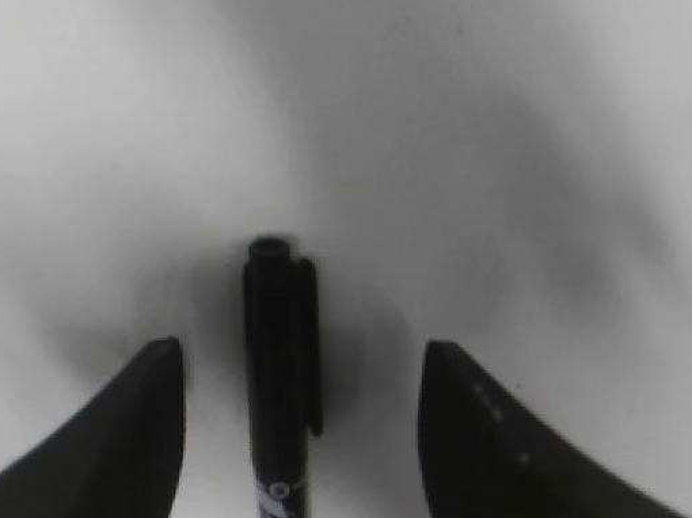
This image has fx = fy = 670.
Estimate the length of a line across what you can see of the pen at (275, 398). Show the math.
Physical span ≈ 1.4 cm
Edge pixels: (248, 400), (319, 397)
Apparent span = √((319 − 248)² + (400 − 397)²) = 71 px
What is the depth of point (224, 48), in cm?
10.9
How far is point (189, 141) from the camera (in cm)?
11.5
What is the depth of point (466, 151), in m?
0.117
